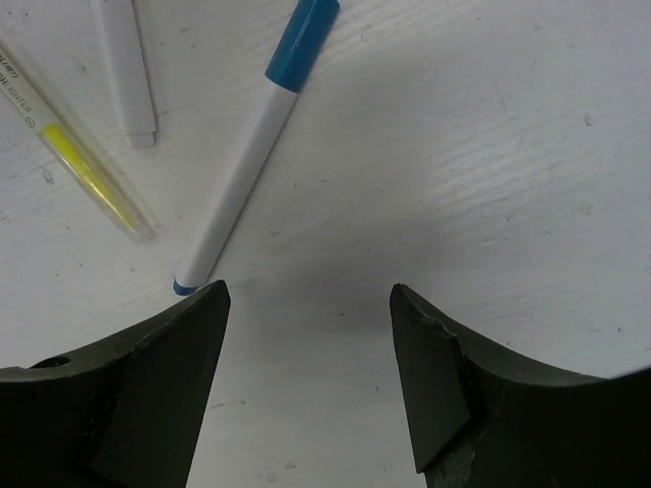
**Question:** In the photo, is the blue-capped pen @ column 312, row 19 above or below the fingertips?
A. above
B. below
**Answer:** A

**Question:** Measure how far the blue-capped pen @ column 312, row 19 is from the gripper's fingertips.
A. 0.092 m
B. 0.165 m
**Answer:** A

